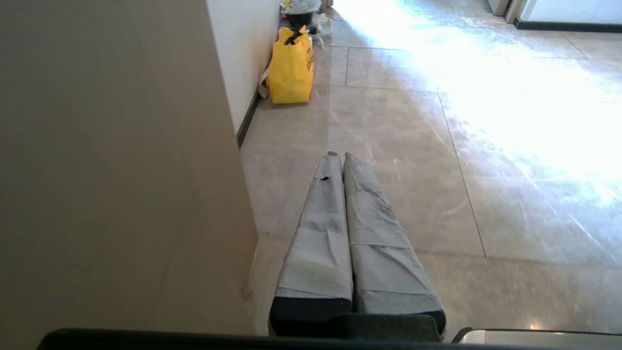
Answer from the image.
The maximum extent of the yellow bag seen at (x=290, y=69) is roughly 1.0 feet.
